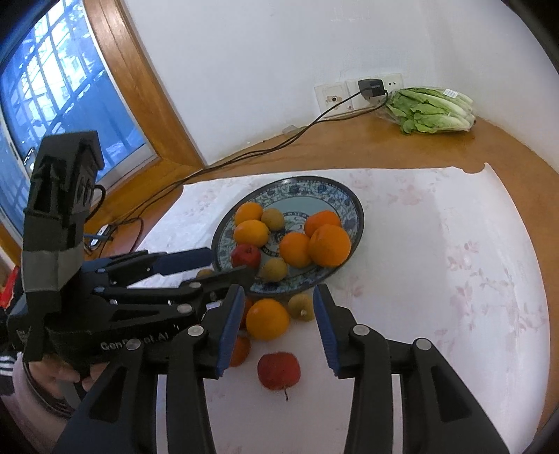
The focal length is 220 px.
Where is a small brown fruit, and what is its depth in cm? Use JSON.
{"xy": [302, 306], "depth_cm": 16.2}
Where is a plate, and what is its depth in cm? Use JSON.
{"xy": [351, 200], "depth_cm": 22.9}
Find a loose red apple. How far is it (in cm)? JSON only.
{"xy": [278, 370], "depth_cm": 12.7}
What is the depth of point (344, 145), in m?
0.372
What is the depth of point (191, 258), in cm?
18.2
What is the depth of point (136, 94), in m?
0.343
